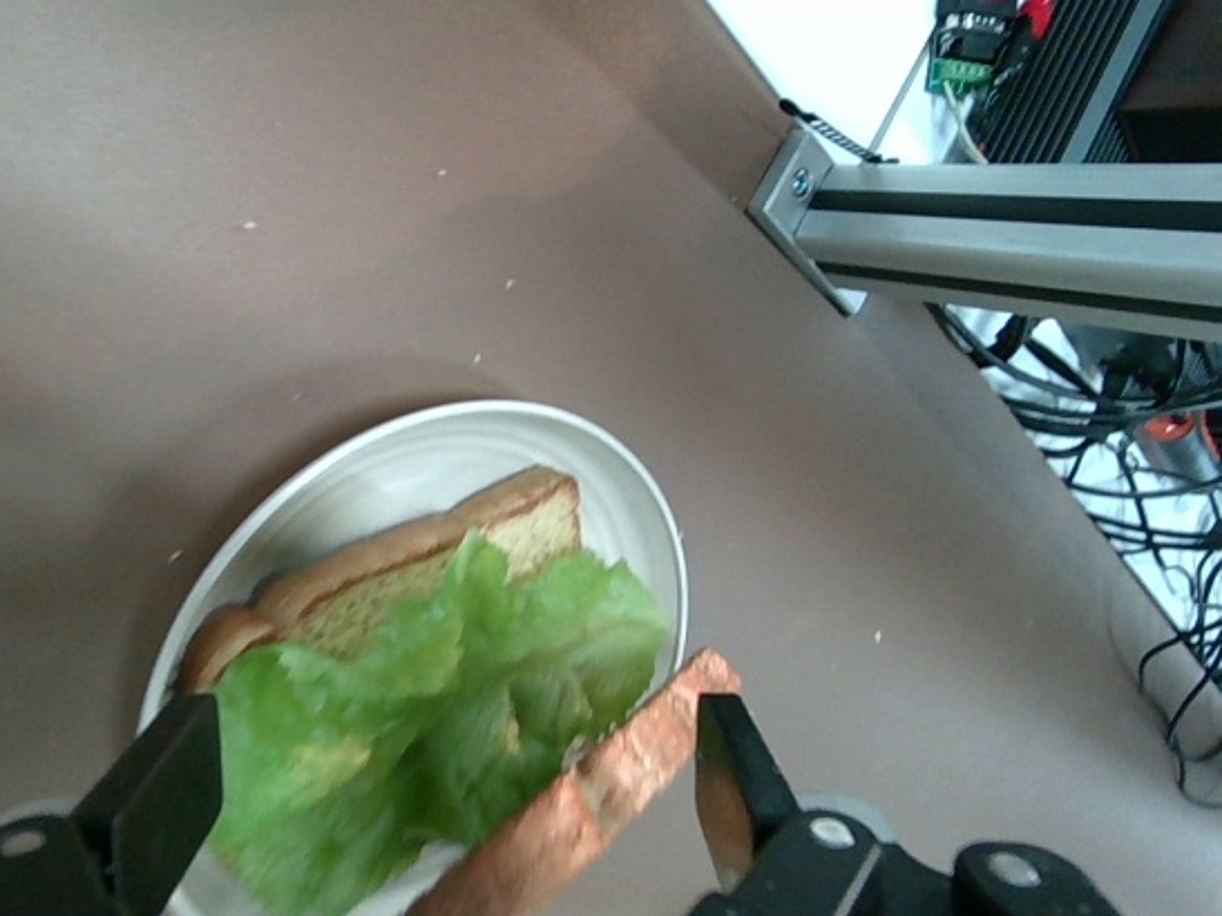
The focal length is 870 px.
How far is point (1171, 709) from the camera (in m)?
0.764
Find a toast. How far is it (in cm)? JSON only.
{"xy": [331, 604], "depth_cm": 24.8}
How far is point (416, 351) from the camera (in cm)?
27.8
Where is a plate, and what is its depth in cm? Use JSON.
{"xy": [409, 468], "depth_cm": 27.8}
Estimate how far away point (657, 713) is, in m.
0.234
